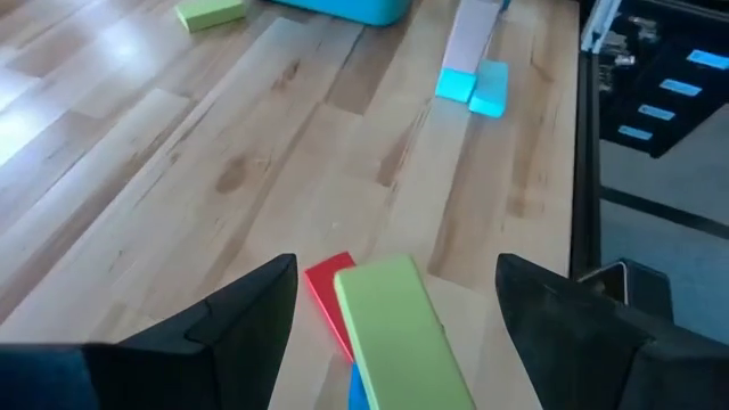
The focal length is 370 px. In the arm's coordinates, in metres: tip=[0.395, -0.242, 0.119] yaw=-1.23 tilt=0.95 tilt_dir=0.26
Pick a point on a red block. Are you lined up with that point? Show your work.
Red block: at (325, 298)
Spot straight below the gripper: (389, 297)
Offset right in the image ≈ -0.022 m
Offset up in the image ≈ 0.032 m
Image right, in the arm's axes = (cos(yaw), sin(yaw)) = (cos(-1.23), sin(-1.23)) = (0.334, -0.942)
Image up, in the arm's axes = (-sin(yaw), cos(yaw)) = (0.942, 0.334)
Move = offset right · image right + offset up · image up = -0.022 · (0.334, -0.942) + 0.032 · (0.942, 0.334) = (0.023, 0.031) m
Goal = tip + move = (0.395, -0.242) + (0.023, 0.031) = (0.418, -0.211) m
Distance to move = √(0.023² + 0.031²) = 0.039 m
Lined up (within 0.02 m)? 0.039 ≥ 0.02, so no
